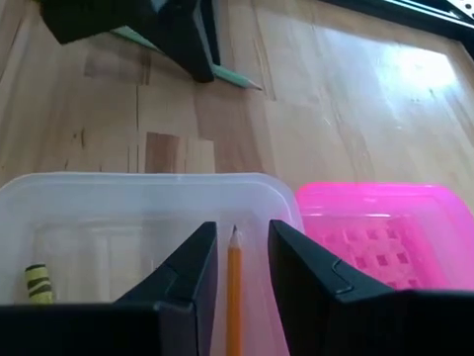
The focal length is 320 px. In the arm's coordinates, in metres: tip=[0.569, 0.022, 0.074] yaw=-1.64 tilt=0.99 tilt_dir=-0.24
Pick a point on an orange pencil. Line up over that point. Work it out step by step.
Orange pencil: at (233, 287)
Going straight down, the gripper lands at: (197, 289)
Gap right in the image ≈ 0.017 m
Gap up in the image ≈ 0.001 m
Image right, in the arm's axes = (cos(yaw), sin(yaw)) = (cos(-1.64), sin(-1.64)) = (-0.069, -0.998)
Image up, in the arm's axes = (-sin(yaw), cos(yaw)) = (0.998, -0.069)
Move = gap right × image right + gap up × image up = 0.017 × (-0.069, -0.998) + 0.001 × (0.998, -0.069) = (0.000, -0.017) m
Goal = tip + move = (0.569, 0.022) + (0.000, -0.017) = (0.569, 0.005) m
Distance to move = √(0.000² + (-0.017)²) = 0.017 m
Lined up before the move (within 0.02 m)? 0.017 < 0.02, so yes
